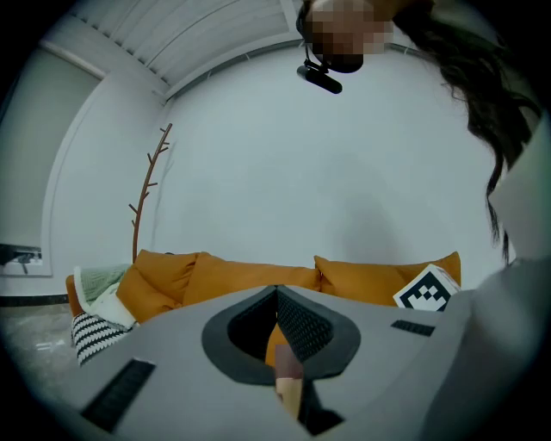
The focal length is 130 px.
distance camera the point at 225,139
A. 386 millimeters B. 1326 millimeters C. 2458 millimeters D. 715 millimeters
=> D. 715 millimeters
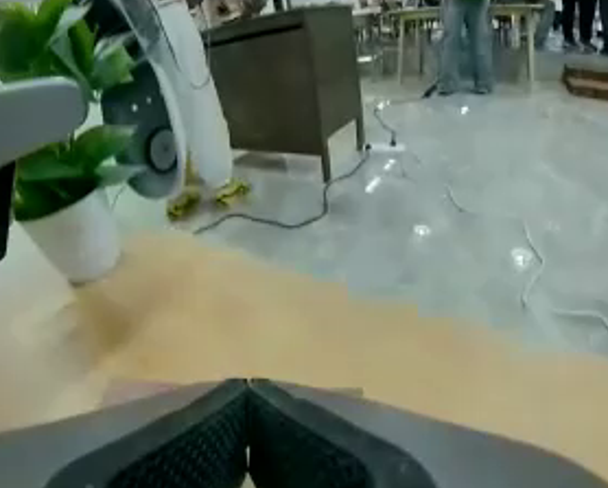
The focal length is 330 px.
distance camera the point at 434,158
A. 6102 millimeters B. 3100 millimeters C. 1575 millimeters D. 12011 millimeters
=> C. 1575 millimeters
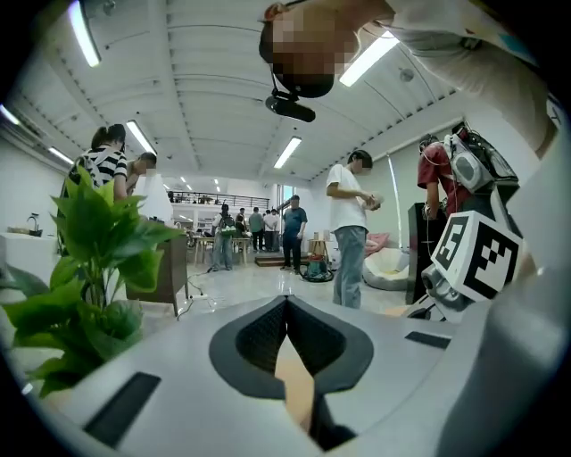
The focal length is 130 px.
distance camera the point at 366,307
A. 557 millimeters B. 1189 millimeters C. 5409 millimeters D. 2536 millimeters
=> B. 1189 millimeters
